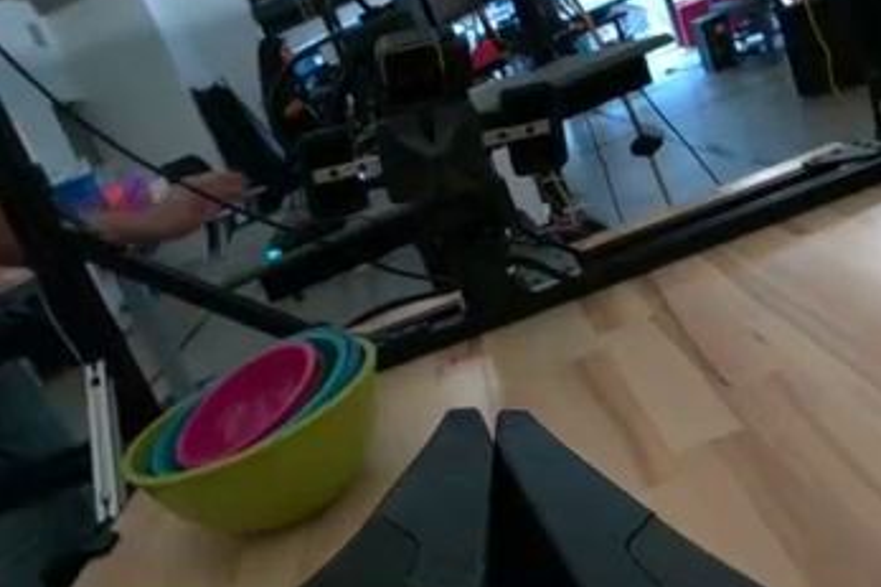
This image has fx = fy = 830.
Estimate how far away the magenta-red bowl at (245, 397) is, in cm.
56.7
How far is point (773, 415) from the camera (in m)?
0.454
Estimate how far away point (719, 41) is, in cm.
472.8
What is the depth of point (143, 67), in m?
4.985
